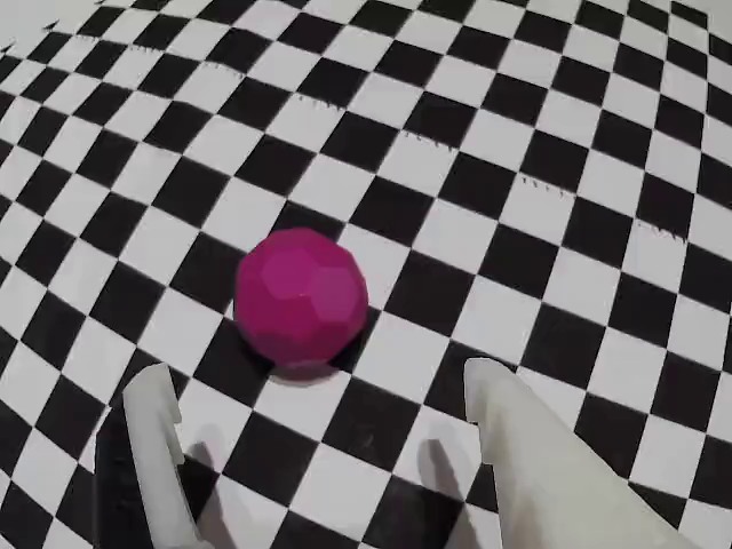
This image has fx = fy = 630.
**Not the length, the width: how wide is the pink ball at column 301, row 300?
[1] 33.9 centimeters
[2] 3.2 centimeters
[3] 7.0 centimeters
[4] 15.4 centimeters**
2

